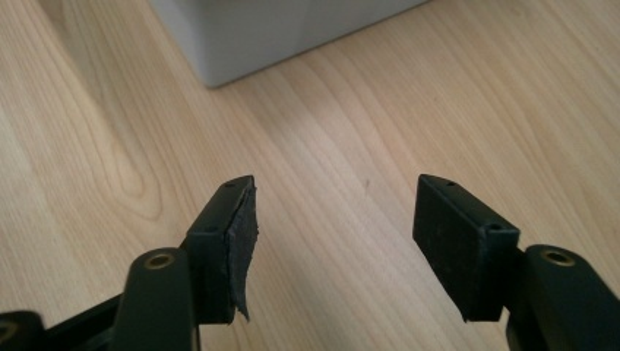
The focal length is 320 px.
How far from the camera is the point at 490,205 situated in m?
0.192

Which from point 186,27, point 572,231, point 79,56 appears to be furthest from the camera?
point 572,231

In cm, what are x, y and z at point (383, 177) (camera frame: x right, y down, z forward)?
(4.2, 0.1, 18.2)

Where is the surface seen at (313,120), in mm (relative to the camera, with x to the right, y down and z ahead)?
(2, -31, 183)

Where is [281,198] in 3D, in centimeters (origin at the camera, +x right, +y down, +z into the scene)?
(-1.5, 1.2, 16.5)

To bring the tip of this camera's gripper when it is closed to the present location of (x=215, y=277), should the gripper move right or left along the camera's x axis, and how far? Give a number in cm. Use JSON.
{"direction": "left", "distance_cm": 2.9}

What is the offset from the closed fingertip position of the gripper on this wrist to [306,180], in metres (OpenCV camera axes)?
(-0.011, -0.004, 0.059)

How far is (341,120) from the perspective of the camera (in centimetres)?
18.7

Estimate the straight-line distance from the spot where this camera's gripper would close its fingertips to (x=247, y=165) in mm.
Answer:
69

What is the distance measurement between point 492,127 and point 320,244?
142 millimetres

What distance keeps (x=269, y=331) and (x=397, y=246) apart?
0.255 ft

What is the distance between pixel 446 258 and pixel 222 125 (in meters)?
0.130

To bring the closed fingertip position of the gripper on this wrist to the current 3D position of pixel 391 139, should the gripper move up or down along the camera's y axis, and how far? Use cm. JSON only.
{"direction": "up", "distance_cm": 2.8}

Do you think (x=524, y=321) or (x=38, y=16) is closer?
(x=524, y=321)

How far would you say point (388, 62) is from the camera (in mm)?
208

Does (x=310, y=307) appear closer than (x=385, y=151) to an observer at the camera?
Yes

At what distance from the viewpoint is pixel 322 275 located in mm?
158

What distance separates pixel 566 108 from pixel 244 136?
0.234m

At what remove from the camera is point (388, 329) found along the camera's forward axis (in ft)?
0.516

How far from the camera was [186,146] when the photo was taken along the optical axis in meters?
0.163

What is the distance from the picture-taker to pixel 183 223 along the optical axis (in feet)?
0.497

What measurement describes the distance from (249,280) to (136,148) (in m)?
0.085

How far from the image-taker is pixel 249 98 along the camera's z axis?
0.585ft

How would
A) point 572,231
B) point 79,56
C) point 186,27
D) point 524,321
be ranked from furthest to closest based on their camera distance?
point 572,231 > point 79,56 > point 186,27 > point 524,321

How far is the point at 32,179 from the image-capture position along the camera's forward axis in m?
0.143

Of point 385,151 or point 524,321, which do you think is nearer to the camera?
point 524,321

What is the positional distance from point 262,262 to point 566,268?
120mm
